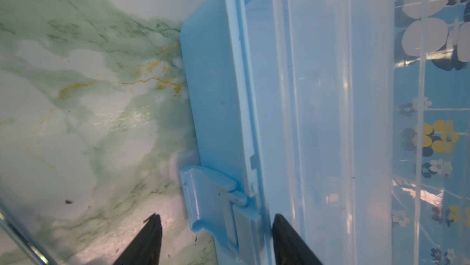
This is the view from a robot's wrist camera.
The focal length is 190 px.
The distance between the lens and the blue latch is 11.3 cm.
